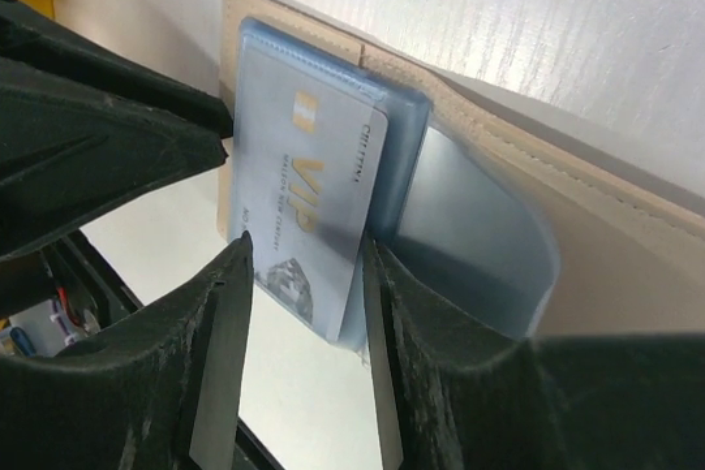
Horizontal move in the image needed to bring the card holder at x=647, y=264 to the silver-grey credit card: left.
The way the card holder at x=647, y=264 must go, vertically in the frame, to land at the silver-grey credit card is up.
